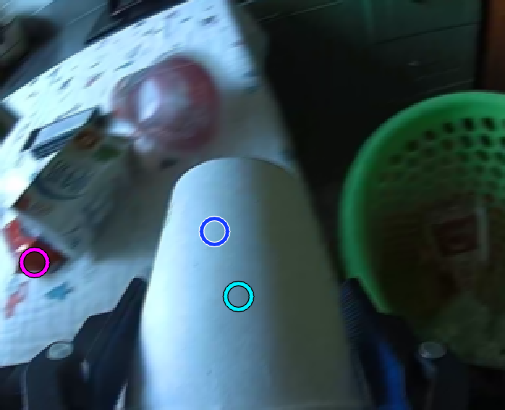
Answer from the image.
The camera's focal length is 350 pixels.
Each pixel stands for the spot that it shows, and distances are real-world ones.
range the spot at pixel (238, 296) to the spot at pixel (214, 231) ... 21 mm
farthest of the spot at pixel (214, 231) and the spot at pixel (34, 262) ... the spot at pixel (34, 262)
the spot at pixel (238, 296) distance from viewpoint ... 80 mm
